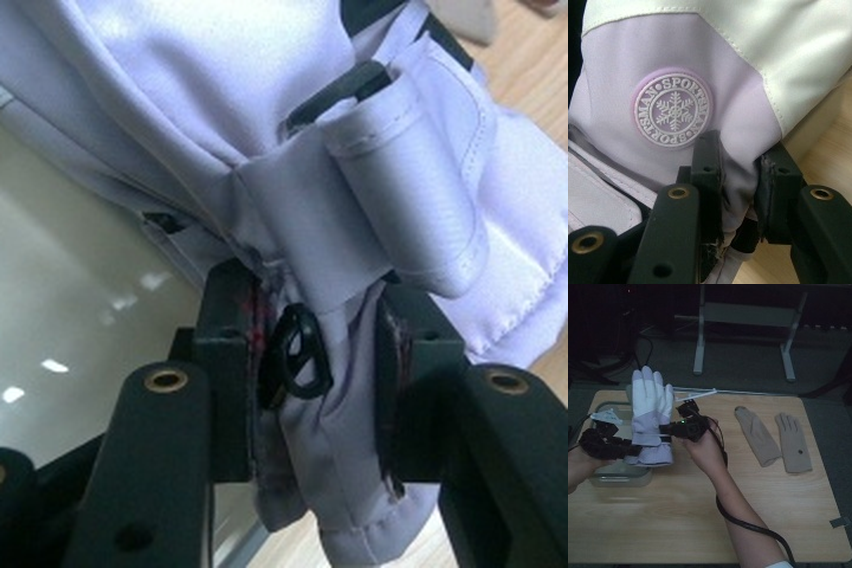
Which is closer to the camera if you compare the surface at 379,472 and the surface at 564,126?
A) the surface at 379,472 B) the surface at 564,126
A
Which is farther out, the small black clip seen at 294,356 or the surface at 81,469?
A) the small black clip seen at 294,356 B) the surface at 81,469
A
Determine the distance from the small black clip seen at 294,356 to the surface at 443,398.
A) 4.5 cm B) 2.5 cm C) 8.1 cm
B
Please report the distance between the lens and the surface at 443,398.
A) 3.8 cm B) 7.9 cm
B
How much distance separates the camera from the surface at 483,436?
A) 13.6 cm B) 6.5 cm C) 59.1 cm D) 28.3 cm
B
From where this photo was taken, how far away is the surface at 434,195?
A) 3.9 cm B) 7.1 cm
B
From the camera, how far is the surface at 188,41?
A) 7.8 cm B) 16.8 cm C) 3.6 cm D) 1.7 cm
A
